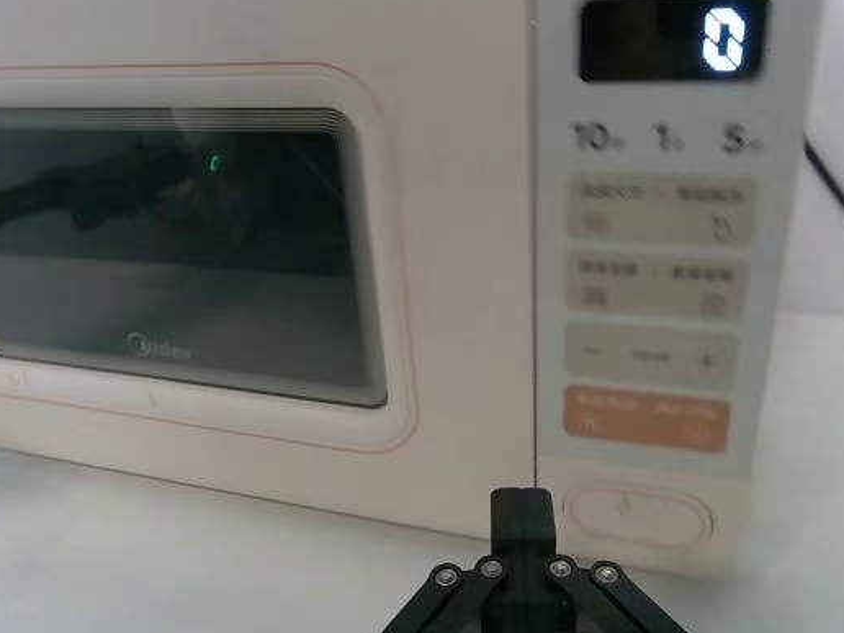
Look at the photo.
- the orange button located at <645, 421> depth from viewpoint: 23.7 centimetres
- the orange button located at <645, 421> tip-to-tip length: 5.8 centimetres
